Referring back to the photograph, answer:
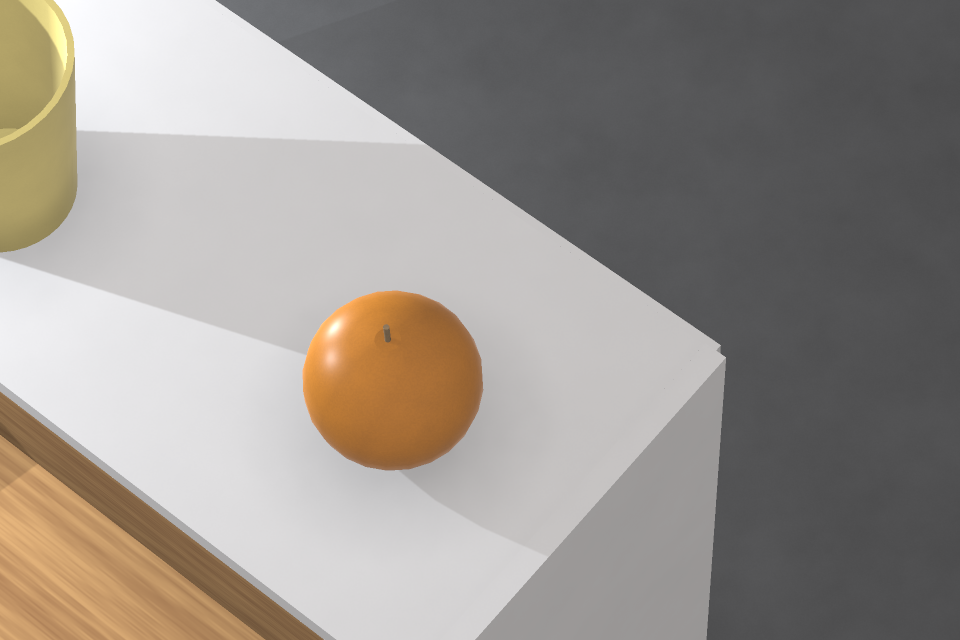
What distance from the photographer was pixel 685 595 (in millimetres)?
1450

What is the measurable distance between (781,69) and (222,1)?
1.080ft

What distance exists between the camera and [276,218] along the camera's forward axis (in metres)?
1.323

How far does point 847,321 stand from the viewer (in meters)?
1.674

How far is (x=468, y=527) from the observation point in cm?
124.6

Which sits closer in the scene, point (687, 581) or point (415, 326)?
point (415, 326)

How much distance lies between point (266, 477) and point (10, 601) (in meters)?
0.210

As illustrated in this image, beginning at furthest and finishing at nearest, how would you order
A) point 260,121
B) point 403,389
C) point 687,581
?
point 687,581 → point 260,121 → point 403,389

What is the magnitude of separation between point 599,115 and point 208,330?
1.644 feet

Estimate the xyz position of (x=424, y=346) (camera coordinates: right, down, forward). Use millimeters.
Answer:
(-22, 10, 1213)

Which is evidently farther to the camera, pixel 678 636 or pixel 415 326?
pixel 678 636

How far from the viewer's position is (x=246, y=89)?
53.41 inches

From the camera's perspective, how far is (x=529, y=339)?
1.288 metres

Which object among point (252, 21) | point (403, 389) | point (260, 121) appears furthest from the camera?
point (252, 21)

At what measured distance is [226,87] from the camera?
1.357 m

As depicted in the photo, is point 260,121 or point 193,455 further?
point 260,121

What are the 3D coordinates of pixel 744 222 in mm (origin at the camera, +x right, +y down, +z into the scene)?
(148, -54, 1708)

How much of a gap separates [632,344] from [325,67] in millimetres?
532

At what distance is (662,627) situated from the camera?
1449 millimetres

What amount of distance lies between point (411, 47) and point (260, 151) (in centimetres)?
44.6

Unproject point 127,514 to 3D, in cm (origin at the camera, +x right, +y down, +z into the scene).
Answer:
(-16.2, 8.9, 140.5)

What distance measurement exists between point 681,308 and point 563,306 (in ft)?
1.291

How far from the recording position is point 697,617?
1493 millimetres
